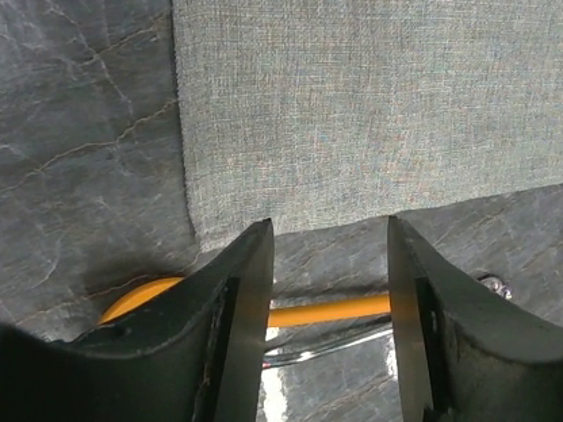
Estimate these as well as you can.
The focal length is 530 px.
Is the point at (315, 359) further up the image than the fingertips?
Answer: No.
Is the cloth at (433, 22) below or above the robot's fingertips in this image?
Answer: The cloth at (433, 22) appears above the robot's fingertips in the image.
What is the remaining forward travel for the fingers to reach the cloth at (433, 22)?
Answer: Something like 3 inches.
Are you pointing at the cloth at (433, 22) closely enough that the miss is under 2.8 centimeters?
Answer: no
